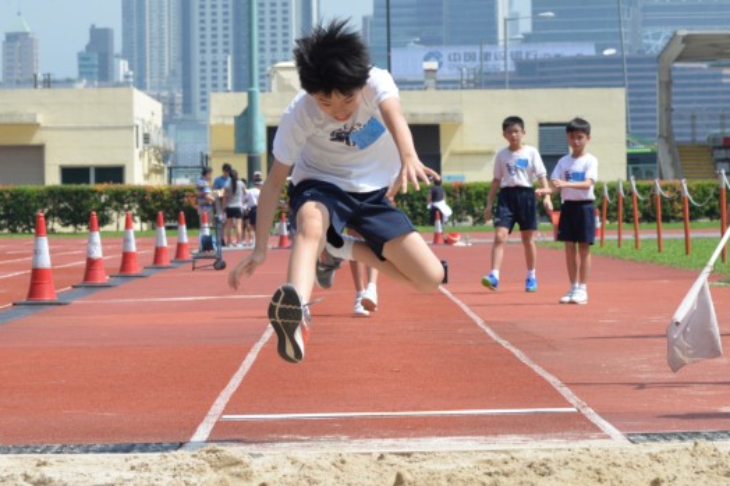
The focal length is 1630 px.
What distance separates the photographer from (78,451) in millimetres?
6389

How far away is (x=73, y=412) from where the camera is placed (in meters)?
7.80

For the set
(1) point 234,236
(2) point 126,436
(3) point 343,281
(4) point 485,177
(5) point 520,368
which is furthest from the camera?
(4) point 485,177

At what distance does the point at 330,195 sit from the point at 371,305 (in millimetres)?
6347

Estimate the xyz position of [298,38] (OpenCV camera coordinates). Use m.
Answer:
(-0.29, -0.90, 7.16)

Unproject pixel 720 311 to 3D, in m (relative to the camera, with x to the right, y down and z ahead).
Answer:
(2.91, 0.56, 13.36)

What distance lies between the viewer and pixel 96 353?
35.8 feet

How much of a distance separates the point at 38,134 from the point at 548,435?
61396mm

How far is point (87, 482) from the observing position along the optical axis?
18.1ft

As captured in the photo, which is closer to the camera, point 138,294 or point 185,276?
point 138,294

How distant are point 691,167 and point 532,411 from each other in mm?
55805

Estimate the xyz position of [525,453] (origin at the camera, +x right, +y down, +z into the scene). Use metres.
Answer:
(0.59, 0.78, 6.03)

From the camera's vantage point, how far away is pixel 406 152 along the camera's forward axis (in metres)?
7.20

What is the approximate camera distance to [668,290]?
16.6 meters

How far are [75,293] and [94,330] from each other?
5.34m

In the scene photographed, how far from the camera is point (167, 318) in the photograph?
46.0 feet

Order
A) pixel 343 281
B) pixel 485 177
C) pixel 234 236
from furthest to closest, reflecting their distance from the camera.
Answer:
pixel 485 177, pixel 234 236, pixel 343 281

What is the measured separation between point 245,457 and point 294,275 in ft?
3.85

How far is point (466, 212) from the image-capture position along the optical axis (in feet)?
158

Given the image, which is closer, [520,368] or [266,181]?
[266,181]

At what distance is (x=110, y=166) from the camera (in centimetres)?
6748

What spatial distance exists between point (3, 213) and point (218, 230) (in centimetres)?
2796

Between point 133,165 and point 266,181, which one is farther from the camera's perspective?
point 133,165
